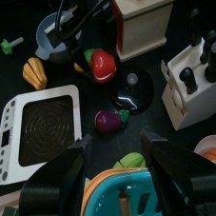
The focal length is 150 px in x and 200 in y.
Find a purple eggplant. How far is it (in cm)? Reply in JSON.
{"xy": [108, 120], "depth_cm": 32.4}
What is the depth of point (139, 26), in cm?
38.1
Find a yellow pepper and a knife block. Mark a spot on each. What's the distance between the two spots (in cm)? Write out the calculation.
Yellow pepper: at (34, 70), depth ≈ 38.2 cm
Knife block: at (201, 102), depth ≈ 27.2 cm
Gap in the image plane ≈ 36.8 cm
Depth gap = 38.2 − 27.2 = 11.0 cm
Distance = √(gap in the image plane² + depth gap²) = √(36.8² + 11.0²) = 38.4 cm
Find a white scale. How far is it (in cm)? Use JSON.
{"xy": [40, 128], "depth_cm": 32.7}
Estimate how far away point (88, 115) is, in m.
0.373
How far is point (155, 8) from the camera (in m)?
0.362
